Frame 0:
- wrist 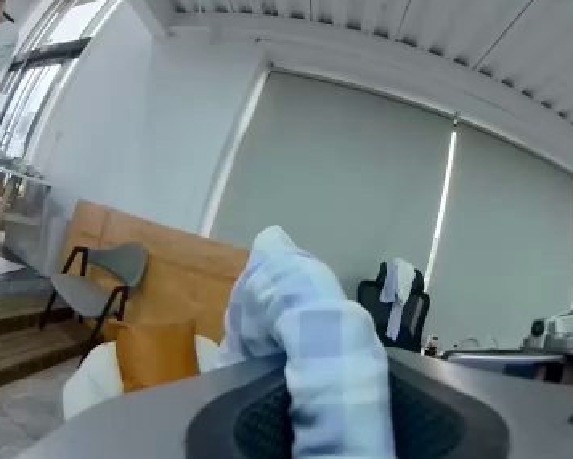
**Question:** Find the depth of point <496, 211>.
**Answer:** 1.60 metres.

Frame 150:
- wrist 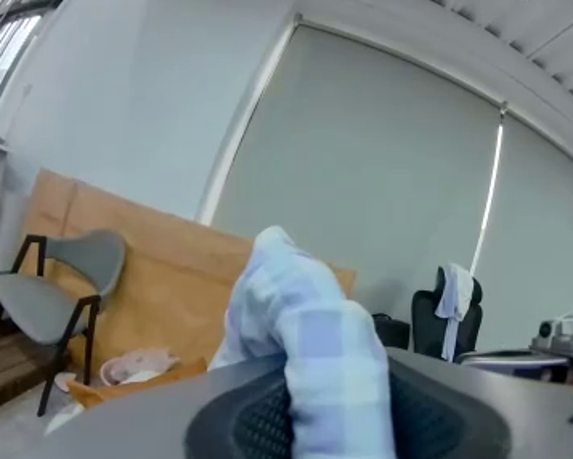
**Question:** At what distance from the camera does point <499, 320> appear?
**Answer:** 1.29 metres.

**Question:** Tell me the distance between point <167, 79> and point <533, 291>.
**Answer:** 3.00 metres.

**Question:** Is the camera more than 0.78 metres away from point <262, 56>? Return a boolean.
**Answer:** True

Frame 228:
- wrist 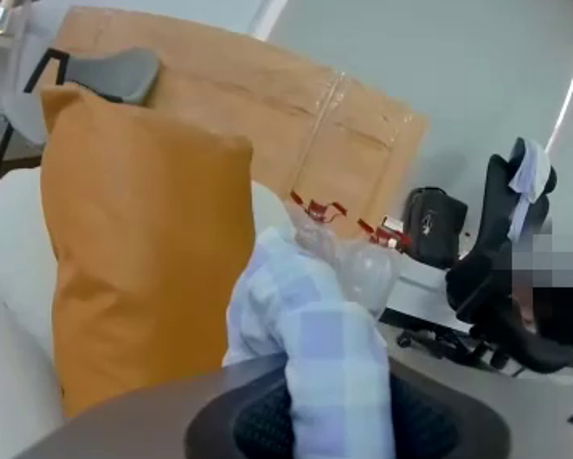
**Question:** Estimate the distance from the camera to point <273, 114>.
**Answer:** 0.91 metres.

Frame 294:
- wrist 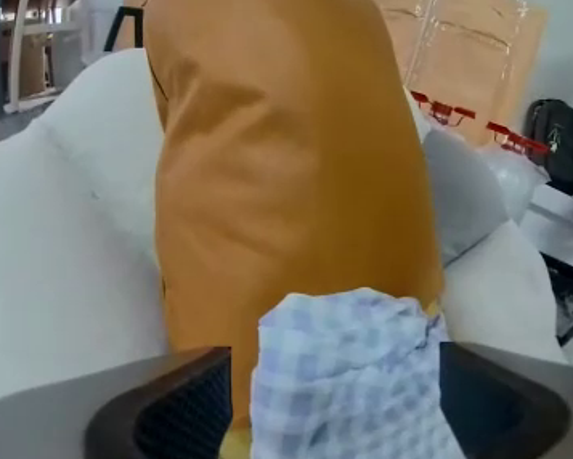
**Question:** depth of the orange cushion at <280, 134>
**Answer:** 0.16 metres.

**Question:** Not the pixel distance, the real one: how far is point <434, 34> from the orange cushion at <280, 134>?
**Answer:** 0.87 metres.

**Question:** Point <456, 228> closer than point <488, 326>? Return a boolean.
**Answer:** False

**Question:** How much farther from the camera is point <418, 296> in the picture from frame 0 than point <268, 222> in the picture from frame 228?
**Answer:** 0.80 metres.

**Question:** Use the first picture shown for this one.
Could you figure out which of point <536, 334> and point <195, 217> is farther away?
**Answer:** Point <195, 217>.

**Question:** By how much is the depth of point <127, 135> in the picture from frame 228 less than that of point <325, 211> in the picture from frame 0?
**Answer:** 1.51 metres.

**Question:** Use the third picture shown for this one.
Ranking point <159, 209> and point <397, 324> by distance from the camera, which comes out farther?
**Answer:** Point <397, 324>.

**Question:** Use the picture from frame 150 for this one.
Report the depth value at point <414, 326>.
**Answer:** 1.02 metres.

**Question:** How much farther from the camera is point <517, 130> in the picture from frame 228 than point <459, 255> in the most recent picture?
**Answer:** 0.54 metres.

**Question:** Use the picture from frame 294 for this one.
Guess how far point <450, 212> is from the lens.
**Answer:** 0.38 metres.

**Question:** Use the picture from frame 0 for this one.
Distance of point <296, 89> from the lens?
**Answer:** 1.92 metres.

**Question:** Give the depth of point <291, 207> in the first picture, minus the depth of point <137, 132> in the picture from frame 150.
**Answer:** 0.55 metres.

